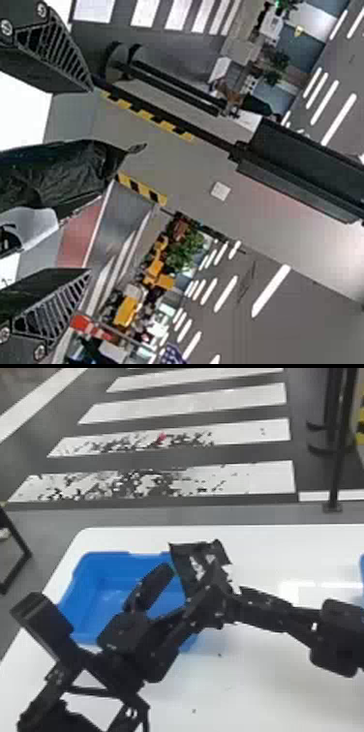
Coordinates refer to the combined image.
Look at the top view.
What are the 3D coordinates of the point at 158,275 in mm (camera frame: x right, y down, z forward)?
(-663, 2709, 9624)

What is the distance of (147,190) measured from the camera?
8.763ft

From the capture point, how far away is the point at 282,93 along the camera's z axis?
10562 millimetres

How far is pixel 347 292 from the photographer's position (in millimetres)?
2492

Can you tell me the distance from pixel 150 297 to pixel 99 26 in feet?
28.39

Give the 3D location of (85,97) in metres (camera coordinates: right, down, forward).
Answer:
(-0.645, -0.570, 2.272)

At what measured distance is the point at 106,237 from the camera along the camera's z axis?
15.128 ft

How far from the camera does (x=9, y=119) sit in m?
0.58

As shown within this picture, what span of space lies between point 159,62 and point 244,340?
4157mm

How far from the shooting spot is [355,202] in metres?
1.56

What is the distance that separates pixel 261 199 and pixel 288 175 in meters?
0.87

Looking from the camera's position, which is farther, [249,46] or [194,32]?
[249,46]

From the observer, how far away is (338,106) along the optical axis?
6.10m

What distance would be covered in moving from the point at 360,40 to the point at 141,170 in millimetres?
6937

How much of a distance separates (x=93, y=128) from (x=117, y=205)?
1931mm

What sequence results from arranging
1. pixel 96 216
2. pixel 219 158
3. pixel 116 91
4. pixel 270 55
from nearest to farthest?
pixel 116 91
pixel 219 158
pixel 96 216
pixel 270 55

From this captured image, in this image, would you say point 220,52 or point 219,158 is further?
point 220,52

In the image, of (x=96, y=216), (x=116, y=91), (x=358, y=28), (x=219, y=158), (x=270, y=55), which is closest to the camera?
(x=116, y=91)

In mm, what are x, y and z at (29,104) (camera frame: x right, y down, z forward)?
(-271, -140, 610)

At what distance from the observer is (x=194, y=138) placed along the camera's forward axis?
2.40 metres

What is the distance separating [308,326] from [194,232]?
6.76 metres

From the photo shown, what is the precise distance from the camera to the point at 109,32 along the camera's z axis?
2157 mm

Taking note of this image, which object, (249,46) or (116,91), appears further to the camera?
(249,46)
